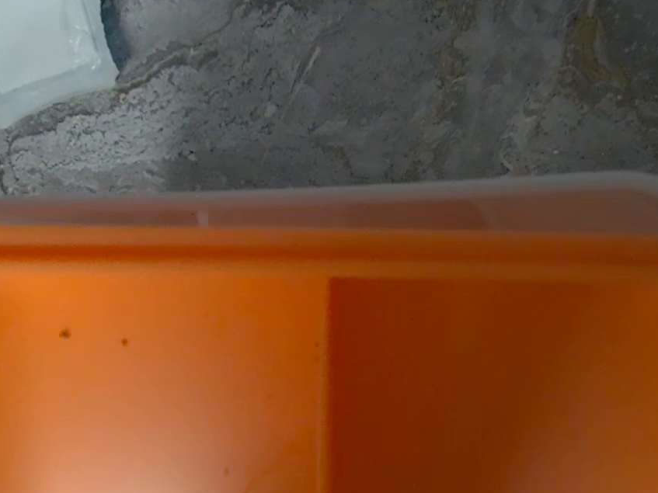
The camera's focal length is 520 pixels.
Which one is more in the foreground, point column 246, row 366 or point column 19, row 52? point column 246, row 366
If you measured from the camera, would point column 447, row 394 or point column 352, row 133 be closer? point column 447, row 394
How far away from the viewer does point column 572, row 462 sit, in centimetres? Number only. 10.2
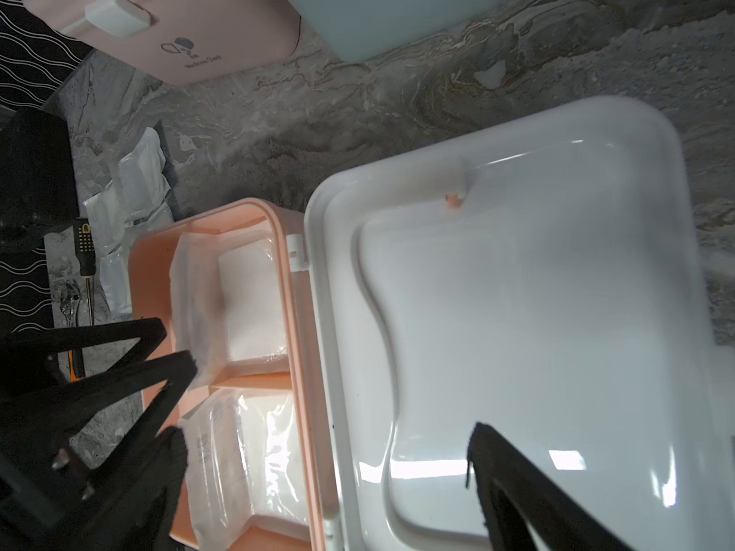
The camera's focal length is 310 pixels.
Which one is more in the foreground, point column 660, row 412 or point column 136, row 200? point column 660, row 412
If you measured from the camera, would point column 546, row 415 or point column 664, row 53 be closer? point column 546, row 415
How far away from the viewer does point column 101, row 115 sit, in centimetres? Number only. 44.9
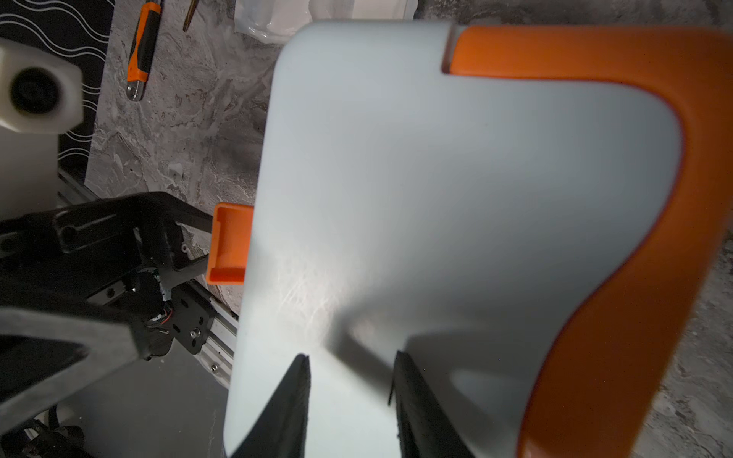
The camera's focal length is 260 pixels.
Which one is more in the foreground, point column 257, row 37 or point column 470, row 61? point column 470, row 61
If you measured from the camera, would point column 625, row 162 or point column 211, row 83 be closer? point column 625, row 162
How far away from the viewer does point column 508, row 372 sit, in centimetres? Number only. 8.0
